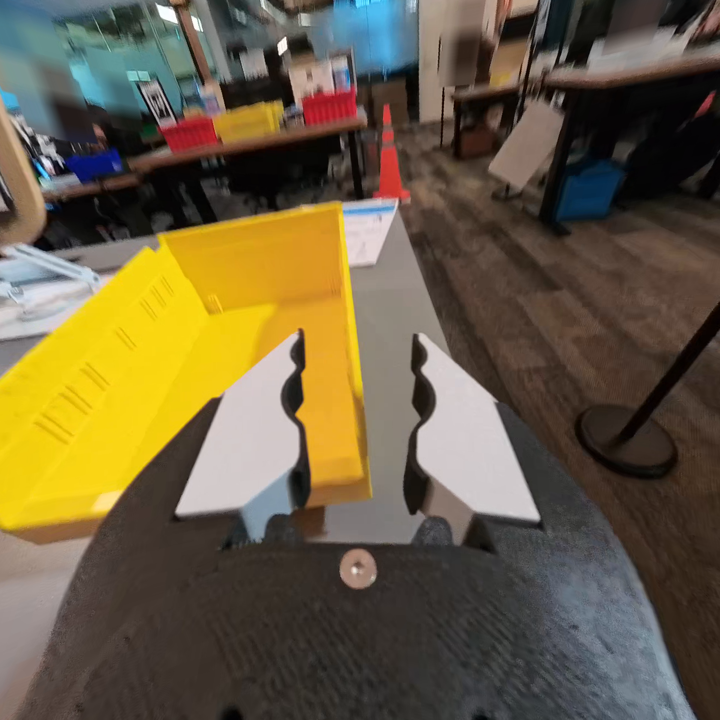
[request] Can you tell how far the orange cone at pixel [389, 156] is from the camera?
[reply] 2793 millimetres.
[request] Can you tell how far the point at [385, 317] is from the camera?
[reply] 345 millimetres.
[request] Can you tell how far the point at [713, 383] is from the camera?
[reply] 1026 millimetres.
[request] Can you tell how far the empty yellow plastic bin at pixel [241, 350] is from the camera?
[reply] 331 millimetres.
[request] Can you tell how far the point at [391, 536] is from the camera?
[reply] 181 millimetres.
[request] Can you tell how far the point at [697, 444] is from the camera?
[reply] 890 millimetres.
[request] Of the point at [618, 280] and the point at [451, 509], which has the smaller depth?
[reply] The point at [451, 509].
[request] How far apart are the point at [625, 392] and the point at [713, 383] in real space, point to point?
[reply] 279 millimetres.
